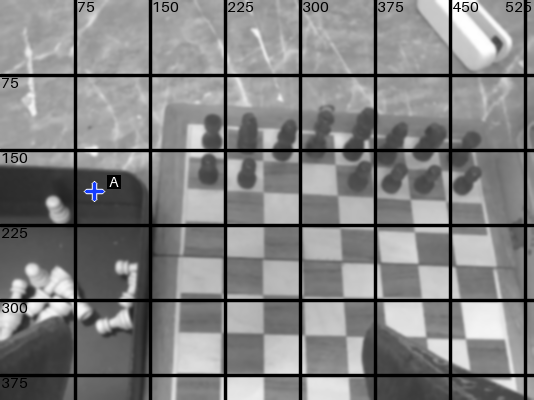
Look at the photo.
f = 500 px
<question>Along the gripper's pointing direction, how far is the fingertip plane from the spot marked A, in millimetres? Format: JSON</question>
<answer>{"answer_mm": 218}</answer>
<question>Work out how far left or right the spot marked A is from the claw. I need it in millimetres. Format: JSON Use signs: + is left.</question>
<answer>{"left_mm": 108}</answer>
